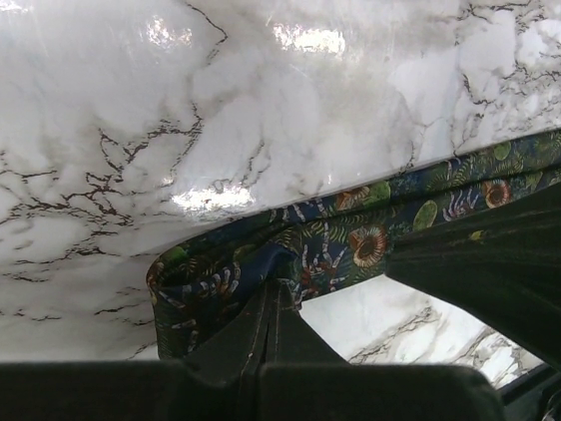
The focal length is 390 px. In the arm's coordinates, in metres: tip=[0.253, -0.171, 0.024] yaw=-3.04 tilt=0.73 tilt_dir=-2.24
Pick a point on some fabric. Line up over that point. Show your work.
Fabric: at (323, 244)
Where the gripper would land: (257, 280)
Offset right in the picture ≈ 0.025 m
Offset up in the picture ≈ 0.013 m
Picture right, in the arm's axes = (cos(yaw), sin(yaw)) = (cos(-3.04), sin(-3.04)) = (-0.995, -0.101)
Picture up, in the arm's axes = (-sin(yaw), cos(yaw)) = (0.101, -0.995)
Move = offset right × picture right + offset up × picture up = 0.025 × (-0.995, -0.101) + 0.013 × (0.101, -0.995) = (-0.024, -0.015) m
Goal = tip + move = (0.253, -0.171) + (-0.024, -0.015) = (0.229, -0.186) m
Distance to move = √((-0.024)² + (-0.015)²) = 0.028 m
Lined up before the move (within 0.02 m)? 0.028 ≥ 0.02, so no
